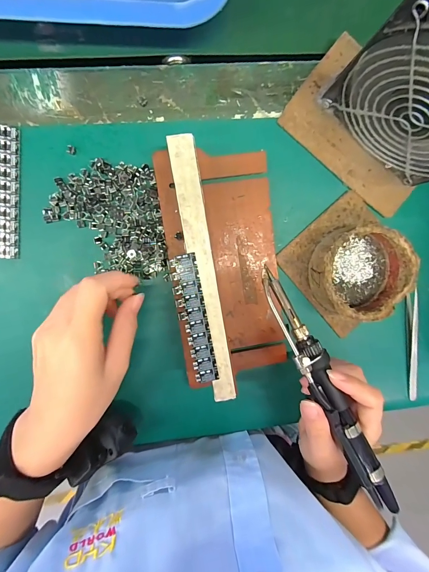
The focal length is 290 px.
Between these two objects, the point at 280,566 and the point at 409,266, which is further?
the point at 409,266

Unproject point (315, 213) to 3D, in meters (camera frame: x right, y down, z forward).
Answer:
(0.097, -0.070, 0.280)

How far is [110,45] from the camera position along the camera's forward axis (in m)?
0.257

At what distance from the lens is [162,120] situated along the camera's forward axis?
10.23 inches

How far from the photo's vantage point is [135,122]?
0.258 meters

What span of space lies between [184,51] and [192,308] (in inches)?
9.33

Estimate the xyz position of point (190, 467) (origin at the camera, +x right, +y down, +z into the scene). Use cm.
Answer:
(-2.0, 15.4, 24.6)

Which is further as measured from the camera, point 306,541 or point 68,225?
point 68,225

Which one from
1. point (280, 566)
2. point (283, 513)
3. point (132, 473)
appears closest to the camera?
point (280, 566)

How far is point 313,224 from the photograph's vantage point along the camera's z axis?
279mm

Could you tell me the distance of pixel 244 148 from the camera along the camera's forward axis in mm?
263

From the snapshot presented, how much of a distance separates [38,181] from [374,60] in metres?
0.272

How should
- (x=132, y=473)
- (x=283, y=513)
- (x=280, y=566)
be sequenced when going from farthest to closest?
1. (x=132, y=473)
2. (x=283, y=513)
3. (x=280, y=566)

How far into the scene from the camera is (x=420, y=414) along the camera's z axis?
1461 millimetres

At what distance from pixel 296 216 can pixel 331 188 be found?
42 mm

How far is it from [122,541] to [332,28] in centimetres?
45.6

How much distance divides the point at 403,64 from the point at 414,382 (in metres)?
0.290

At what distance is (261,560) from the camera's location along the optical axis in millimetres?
196

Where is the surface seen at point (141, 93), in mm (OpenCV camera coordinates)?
(-64, -168, 254)

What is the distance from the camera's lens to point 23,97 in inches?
9.69

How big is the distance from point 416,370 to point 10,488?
370 millimetres

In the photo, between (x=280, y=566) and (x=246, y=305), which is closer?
(x=280, y=566)

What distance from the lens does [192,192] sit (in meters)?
0.229
